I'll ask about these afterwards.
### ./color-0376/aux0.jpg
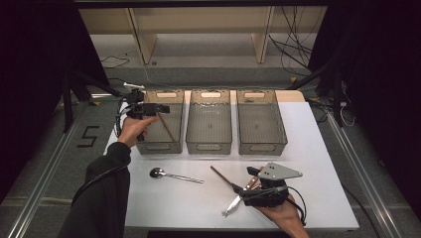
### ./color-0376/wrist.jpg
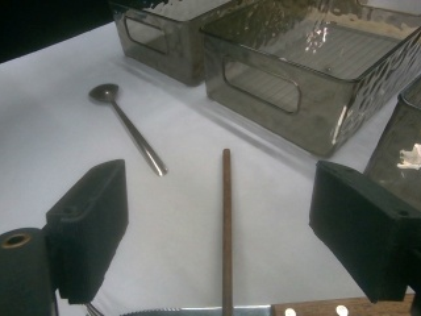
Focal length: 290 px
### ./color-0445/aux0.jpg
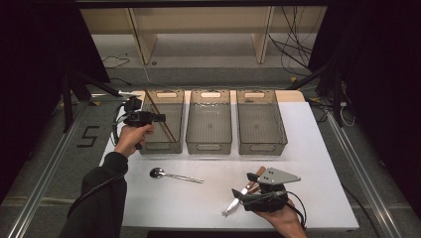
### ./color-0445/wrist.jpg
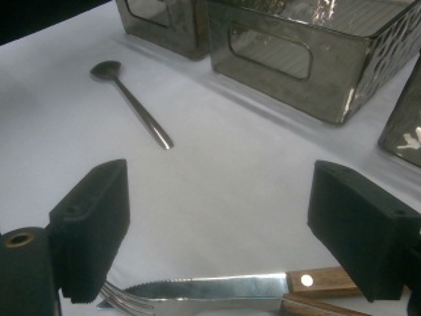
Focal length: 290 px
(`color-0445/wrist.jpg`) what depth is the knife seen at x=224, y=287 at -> 0.16 metres
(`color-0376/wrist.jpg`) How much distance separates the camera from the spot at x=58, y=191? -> 0.24 metres
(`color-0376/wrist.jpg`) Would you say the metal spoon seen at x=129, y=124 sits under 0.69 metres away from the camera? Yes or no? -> Yes
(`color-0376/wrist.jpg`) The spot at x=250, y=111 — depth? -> 0.28 metres
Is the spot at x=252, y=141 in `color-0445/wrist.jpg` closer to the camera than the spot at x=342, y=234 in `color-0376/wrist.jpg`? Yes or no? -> No
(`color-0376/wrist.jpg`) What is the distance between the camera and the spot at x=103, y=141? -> 0.28 metres
